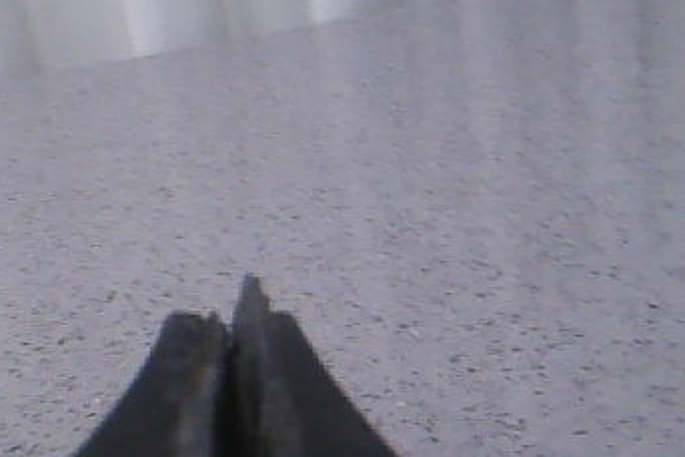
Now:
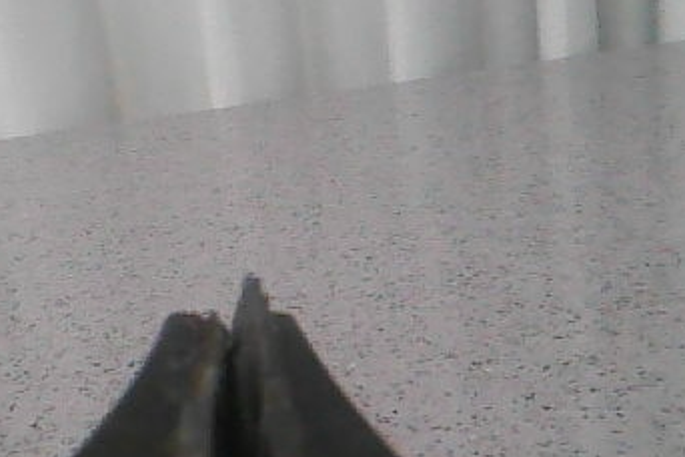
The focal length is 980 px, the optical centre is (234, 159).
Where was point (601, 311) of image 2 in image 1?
[522, 266]
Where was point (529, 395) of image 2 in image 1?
[455, 358]
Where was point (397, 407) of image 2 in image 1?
hidden
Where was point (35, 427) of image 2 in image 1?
out of view
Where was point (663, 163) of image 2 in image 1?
[579, 105]
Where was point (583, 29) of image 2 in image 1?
out of view
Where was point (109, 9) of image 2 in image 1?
out of view
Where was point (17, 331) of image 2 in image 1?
out of view
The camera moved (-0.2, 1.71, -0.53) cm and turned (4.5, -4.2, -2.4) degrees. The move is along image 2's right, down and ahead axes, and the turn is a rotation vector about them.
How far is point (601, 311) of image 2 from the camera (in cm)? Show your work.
Same point in image 1: (522, 266)
Lens distortion: small
Without the rotation = (522, 266) rotated by (-4.5, 4.2, 2.4) degrees = (599, 362)
Disparity in y = 362 - 311 = 51 px
Pixels from centre = 362 - 159 = 203 px
Depth = (focal length × move down - pixels from centre × move ahead) / disparity = (980 × 1.71 - 203 × (-0.53)) / 51 = (1675.8 - (-107.59)) / 51 = 1783.39 / 51 = 35.0 cm
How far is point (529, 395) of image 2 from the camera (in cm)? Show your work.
Same point in image 1: (455, 358)
Lens distortion: small
Without the rotation = (455, 358) rotated by (-4.5, 4.2, 2.4) degrees = (527, 455)
Disparity in y = 455 - 395 = 60 px
Pixels from centre = 455 - 159 = 296 px
Depth = (focal length × move down - pixels from centre × move ahead) / disparity = (980 × 1.71 - 296 × (-0.53)) / 60 = (1675.8 - (-156.88)) / 60 = 1832.68 / 60 = 30.5 cm
